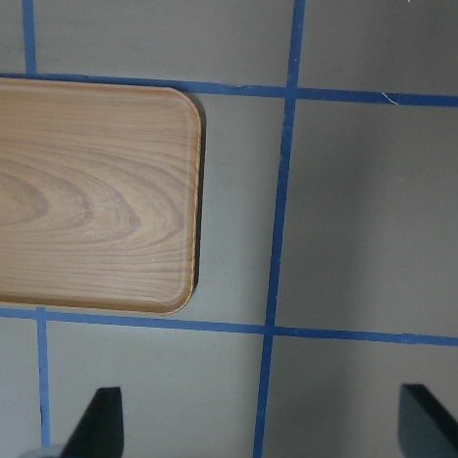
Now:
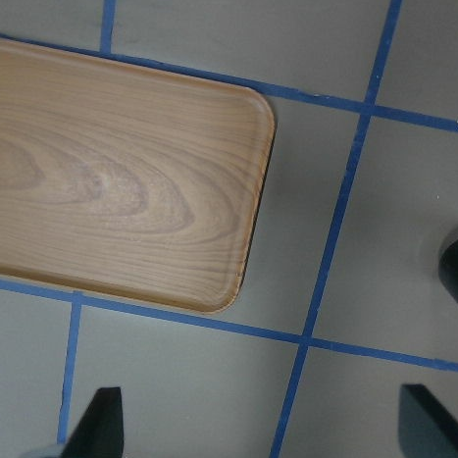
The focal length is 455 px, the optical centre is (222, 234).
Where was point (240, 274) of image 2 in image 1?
[192, 271]
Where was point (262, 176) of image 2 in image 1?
[197, 171]
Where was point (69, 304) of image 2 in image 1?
[34, 321]
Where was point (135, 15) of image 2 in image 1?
[54, 34]
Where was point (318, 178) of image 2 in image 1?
[254, 167]
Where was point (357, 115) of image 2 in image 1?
[282, 100]
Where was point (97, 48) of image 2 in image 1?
[23, 71]
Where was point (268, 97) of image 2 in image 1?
[192, 95]
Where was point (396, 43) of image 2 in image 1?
[308, 25]
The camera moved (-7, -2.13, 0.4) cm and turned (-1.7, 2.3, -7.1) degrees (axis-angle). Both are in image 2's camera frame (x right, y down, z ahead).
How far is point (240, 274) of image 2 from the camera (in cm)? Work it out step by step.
Match in image 1: (192, 271)
Lens distortion: small
Corrected for the turn = (192, 271) rotated by (1.7, -2.3, 7.1) degrees = (170, 252)
Parallax in x = 170 - 240 = -70 px
Pixels from centre = 170 - 222 = -52 px
Depth = (focal length · move right - pixels from centre · move ahead) / parallax = (455 · (-7) - (-52) · 0.4) / (-70) = (-3185 - (-20.8)) / (-70) = -3164.2 / (-70) = 45.2 cm
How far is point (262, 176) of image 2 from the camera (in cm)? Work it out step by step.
Match in image 1: (197, 171)
Lens distortion: small
Corrected for the turn = (197, 171) rotated by (1.7, -2.3, 7.1) degrees = (187, 153)
Parallax in x = 187 - 262 = -75 px
Pixels from centre = 187 - 222 = -35 px
Depth = (focal length · move right - pixels from centre · move ahead) / parallax = (455 · (-7) - (-35) · 0.4) / (-75) = (-3185 - (-14)) / (-75) = -3171 / (-75) = 42.3 cm
